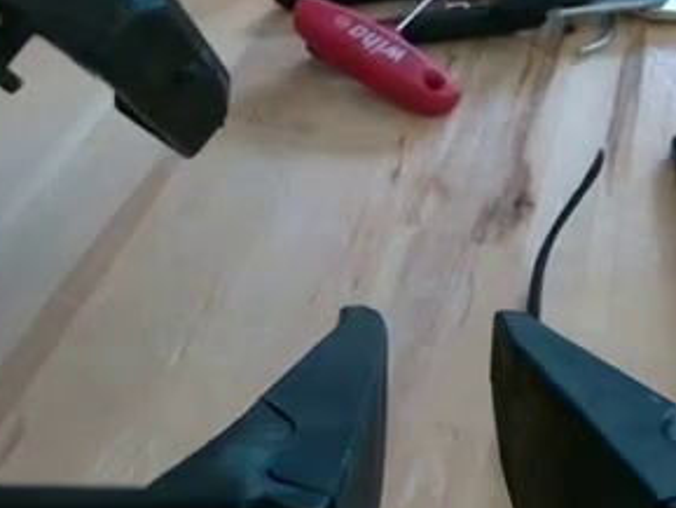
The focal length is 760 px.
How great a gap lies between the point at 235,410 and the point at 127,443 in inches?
1.26

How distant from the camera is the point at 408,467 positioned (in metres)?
0.214

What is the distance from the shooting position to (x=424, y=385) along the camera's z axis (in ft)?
0.750

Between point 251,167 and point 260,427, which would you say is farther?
point 251,167

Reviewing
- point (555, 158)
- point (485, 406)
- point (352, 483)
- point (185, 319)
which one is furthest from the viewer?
point (555, 158)

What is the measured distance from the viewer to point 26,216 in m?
0.279

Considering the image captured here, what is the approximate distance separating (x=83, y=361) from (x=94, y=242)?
1.90 inches

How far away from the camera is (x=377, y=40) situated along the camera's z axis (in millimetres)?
294

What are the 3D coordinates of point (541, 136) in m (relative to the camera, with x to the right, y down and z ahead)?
(0.078, -0.045, 0.287)

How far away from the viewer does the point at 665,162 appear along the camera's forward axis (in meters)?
0.275

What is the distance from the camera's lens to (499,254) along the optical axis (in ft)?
0.839

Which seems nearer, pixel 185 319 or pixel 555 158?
pixel 185 319

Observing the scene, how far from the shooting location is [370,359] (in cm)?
8.7

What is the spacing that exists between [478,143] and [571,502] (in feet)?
0.746

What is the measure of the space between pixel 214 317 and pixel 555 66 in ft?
0.578

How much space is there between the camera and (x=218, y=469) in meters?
0.063

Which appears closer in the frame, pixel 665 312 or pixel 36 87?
pixel 665 312

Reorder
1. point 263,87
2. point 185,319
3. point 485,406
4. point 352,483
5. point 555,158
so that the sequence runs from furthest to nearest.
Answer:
point 263,87 → point 555,158 → point 185,319 → point 485,406 → point 352,483

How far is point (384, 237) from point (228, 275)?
55mm

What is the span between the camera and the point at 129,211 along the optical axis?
277mm

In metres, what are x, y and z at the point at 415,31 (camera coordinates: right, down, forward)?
(0.033, -0.096, 0.321)

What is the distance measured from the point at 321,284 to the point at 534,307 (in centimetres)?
6.9

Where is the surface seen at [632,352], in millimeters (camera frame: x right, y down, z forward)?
(89, 30, 230)
